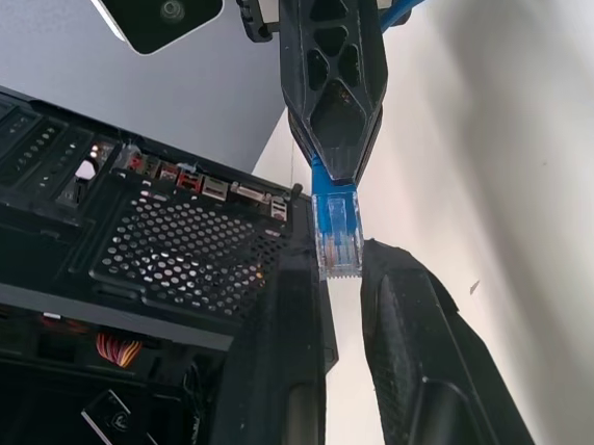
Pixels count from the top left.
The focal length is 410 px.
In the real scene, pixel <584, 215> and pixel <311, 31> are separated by 11 cm, point to point.
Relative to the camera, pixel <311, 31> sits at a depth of 10 cm.
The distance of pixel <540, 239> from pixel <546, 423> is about 6 cm.
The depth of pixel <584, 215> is 14 cm.
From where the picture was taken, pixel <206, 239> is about 29 cm away.
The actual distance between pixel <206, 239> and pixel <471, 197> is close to 18 cm.
